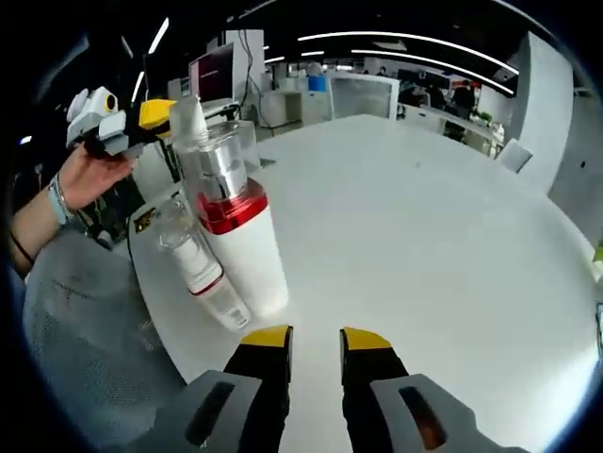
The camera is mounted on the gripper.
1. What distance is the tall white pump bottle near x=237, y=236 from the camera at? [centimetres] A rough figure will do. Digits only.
10
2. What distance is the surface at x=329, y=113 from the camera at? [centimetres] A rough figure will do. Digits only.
115
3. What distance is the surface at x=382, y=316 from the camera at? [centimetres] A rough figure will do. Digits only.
18
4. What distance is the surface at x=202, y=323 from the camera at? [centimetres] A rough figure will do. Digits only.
17
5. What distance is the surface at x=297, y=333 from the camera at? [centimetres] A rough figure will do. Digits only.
17
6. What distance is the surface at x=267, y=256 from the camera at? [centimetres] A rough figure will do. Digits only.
13
